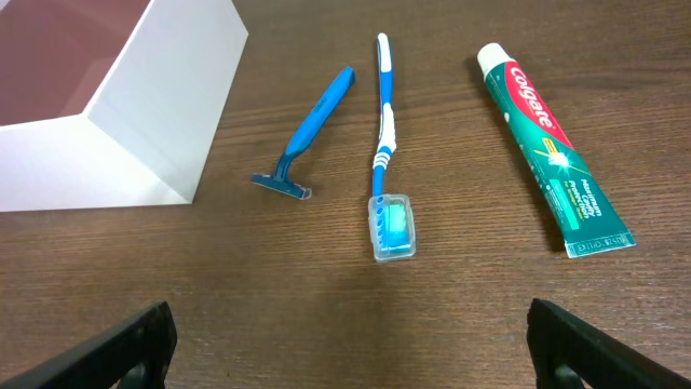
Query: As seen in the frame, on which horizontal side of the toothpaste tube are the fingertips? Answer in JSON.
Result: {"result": "left"}
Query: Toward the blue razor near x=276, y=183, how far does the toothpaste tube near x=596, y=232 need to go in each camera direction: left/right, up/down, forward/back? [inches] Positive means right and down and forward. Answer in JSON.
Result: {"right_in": -6.5, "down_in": -1.0, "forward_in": 2.5}
